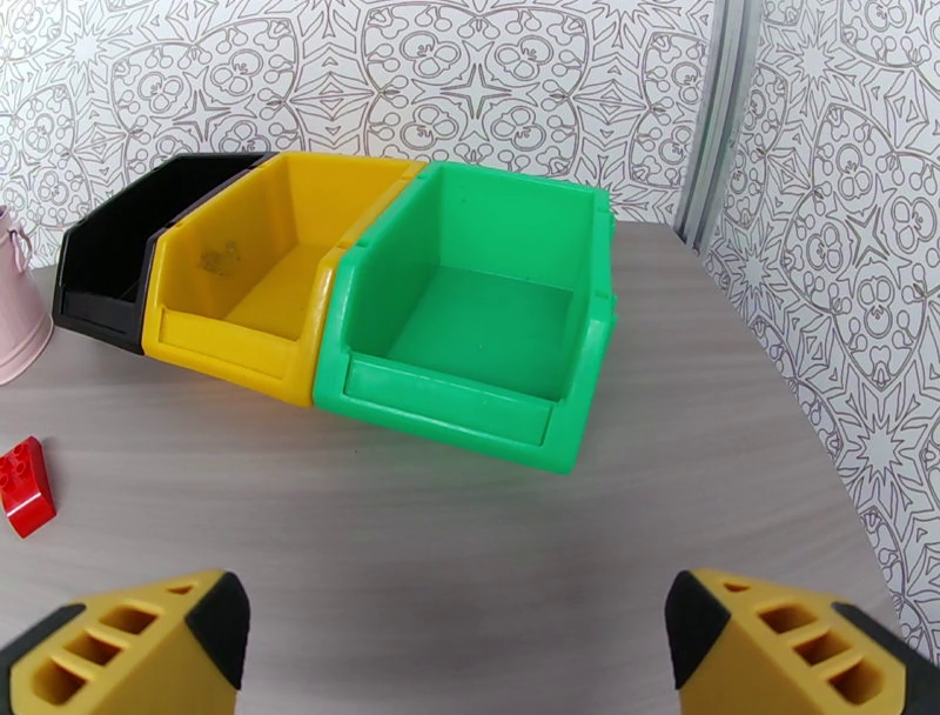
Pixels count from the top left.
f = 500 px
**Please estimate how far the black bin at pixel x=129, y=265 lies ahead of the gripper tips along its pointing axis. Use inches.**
9.6 in.

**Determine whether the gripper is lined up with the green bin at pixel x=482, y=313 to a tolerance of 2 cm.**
No.

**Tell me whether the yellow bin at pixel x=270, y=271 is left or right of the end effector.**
Left.

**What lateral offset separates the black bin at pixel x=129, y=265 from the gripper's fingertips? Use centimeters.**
Left: 25.5 cm.

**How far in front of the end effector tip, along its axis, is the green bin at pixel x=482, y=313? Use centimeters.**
23.9 cm.

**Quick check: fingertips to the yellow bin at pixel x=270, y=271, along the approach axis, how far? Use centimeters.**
27.5 cm.

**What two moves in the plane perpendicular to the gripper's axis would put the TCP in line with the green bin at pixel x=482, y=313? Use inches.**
Right: 0.3 in, then down: 1.3 in.

